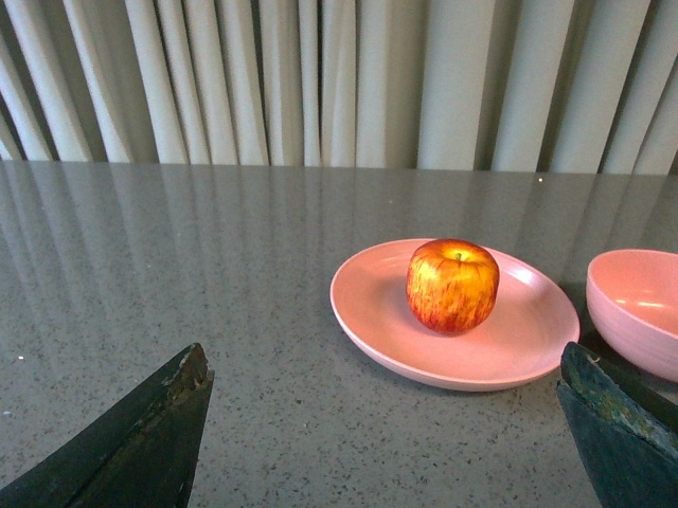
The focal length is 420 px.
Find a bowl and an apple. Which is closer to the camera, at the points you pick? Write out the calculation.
Bowl: at (631, 283), depth ~ 36.0 cm
Apple: at (452, 274), depth ~ 30.1 cm
Comparison: 30.1 < 36.0
Closer to the camera: apple
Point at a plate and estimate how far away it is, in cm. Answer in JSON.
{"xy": [514, 348], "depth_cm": 32.1}
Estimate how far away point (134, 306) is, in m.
0.370
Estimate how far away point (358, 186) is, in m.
0.653
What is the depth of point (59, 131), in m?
0.713
